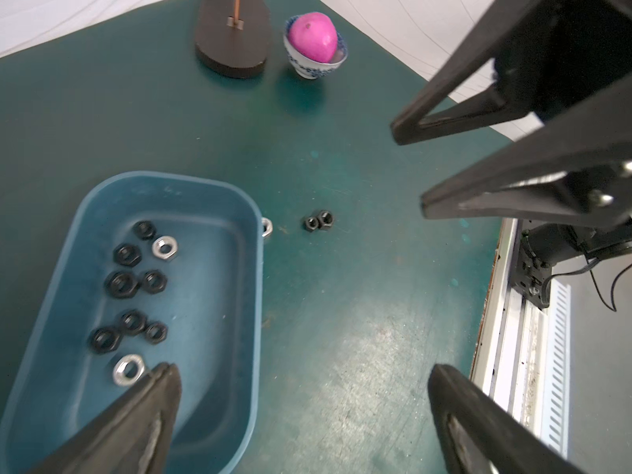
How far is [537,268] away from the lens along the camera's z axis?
0.463 metres

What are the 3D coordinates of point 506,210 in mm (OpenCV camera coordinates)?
(90, -12, 130)

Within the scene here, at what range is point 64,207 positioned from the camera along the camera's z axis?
0.270m

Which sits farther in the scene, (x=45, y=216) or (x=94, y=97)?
(x=94, y=97)

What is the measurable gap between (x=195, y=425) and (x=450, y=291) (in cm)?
36.0

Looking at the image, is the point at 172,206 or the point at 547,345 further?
the point at 547,345

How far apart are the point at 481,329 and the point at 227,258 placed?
0.369 metres

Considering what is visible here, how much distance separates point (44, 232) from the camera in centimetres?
25.5

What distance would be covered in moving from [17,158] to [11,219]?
0.226 ft

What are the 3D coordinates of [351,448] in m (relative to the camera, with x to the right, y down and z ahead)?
(0.036, 0.205, 0.283)

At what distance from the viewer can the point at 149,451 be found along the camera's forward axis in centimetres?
7.9

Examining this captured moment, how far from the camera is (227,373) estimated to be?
266mm

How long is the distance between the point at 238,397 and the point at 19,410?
6.04 inches

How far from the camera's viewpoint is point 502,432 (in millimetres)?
68

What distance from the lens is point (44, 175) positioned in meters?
0.274

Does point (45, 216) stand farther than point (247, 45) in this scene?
No

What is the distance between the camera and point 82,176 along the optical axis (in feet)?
0.941

